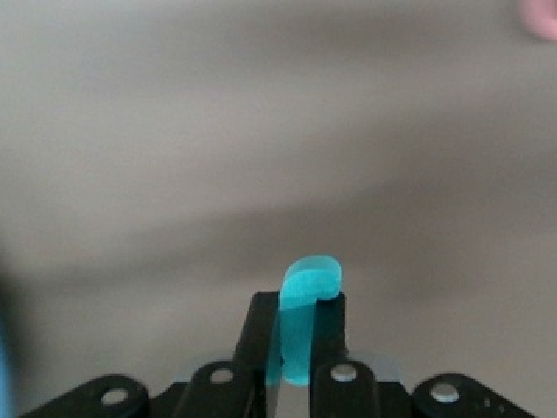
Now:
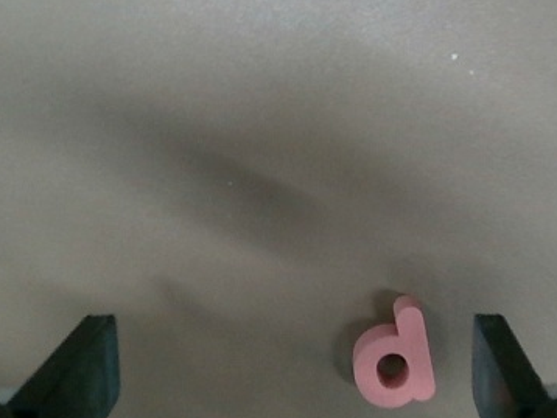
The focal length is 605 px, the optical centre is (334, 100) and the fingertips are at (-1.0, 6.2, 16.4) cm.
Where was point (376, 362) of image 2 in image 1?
[555, 4]
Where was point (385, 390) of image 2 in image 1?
out of view
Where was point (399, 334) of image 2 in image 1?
out of view
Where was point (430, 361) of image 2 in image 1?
out of view
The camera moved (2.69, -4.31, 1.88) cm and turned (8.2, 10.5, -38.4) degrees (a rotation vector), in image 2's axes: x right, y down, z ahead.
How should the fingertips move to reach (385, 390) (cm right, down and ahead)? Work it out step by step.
Same point in image 1: out of view, so can't triangulate
Estimated depth ≈ 19.0 cm
Right of the camera = (x - centre x) · depth / focal length = (385 - 334) · 19.0 / 605 = 1.6 cm
Down from the camera = (y - centre y) · depth / focal length = (390 - 100) · 19.0 / 605 = 9.1 cm
Offset = (right, down, depth) - fingertips = (1.6, 9.1, 19.0) - (-1.0, 6.2, 16.4) = (2.6, 2.9, 2.6) cm
Between the fingers? no
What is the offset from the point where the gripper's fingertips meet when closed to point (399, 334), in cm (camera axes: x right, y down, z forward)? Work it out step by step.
Same point in image 1: out of view, so can't triangulate
Estimated depth ≈ 18.8 cm
Right of the camera = (x - centre x) · depth / focal length = (399 - 334) · 18.8 / 605 = 2.0 cm
Down from the camera = (y - centre y) · depth / focal length = (334 - 100) · 18.8 / 605 = 7.3 cm
Offset = (right, down, depth) - fingertips = (2.0, 7.3, 18.8) - (-1.0, 6.2, 16.4) = (3.0, 1.1, 2.4) cm
Between the fingers? no
